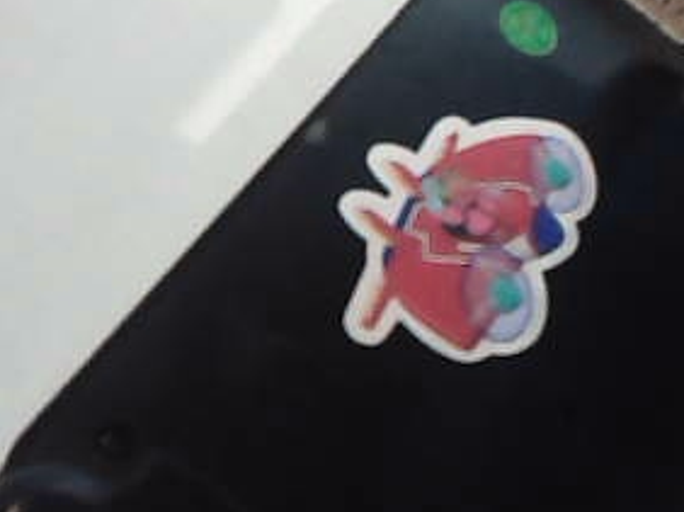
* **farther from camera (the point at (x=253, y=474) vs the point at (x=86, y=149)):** point at (x=86, y=149)
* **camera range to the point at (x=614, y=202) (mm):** 168
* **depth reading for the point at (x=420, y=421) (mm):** 144
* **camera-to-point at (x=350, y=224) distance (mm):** 154
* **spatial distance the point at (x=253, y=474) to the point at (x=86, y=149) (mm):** 64
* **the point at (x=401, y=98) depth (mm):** 167
